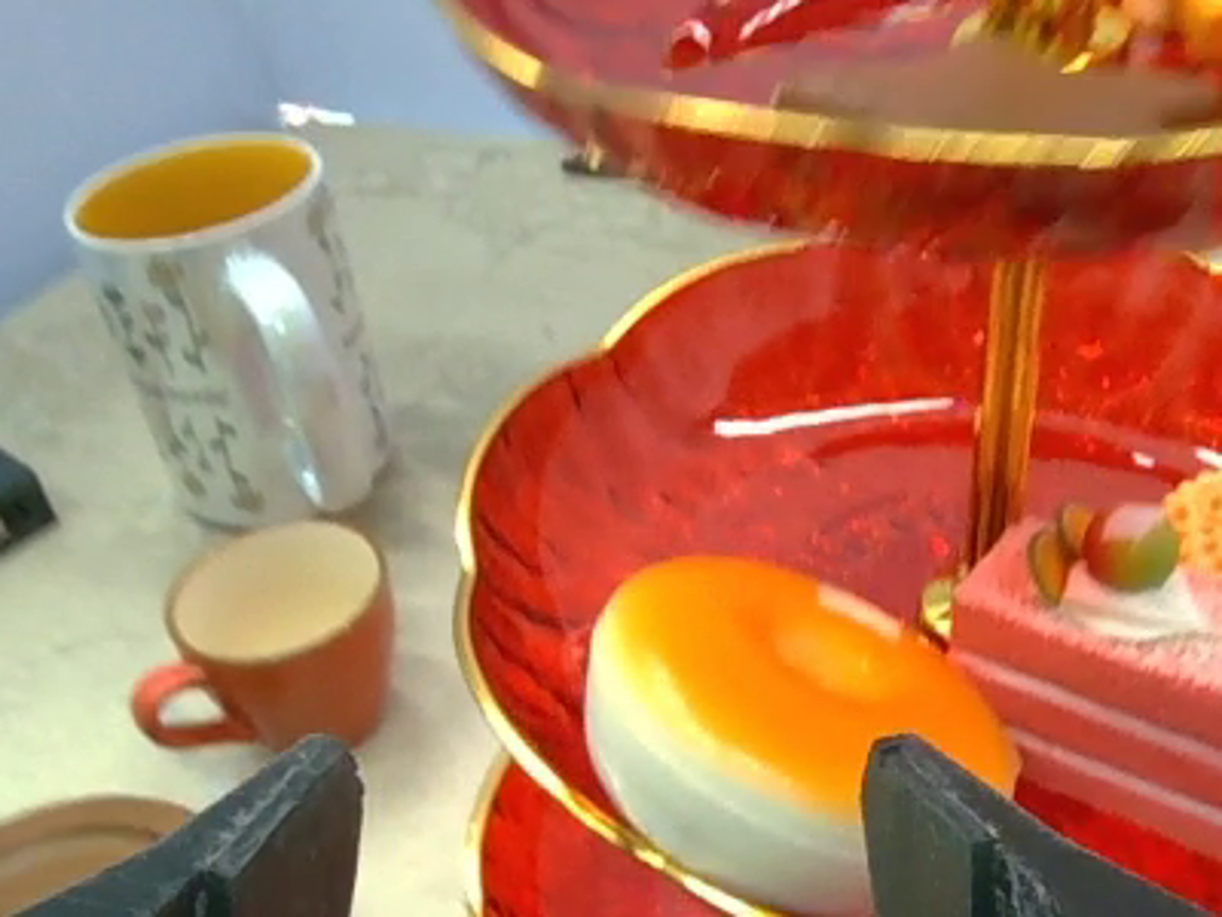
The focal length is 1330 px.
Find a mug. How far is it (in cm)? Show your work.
Pixel: (288, 353)
Edges: (128, 361), (359, 300)
Size in the image = √((359 - 128)² + (361 - 300)²) = 239 px
Actual size ≈ 8.1 cm
Depth = focal length · actual size / size in the image = 1330 · 8.1 / 239 = 45.1 cm
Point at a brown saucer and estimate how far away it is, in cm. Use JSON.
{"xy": [53, 848], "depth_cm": 34.7}
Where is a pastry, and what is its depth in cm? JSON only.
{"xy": [756, 673], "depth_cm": 19.8}
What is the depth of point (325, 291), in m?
0.453
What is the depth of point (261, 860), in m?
0.109
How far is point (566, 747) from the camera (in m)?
0.218
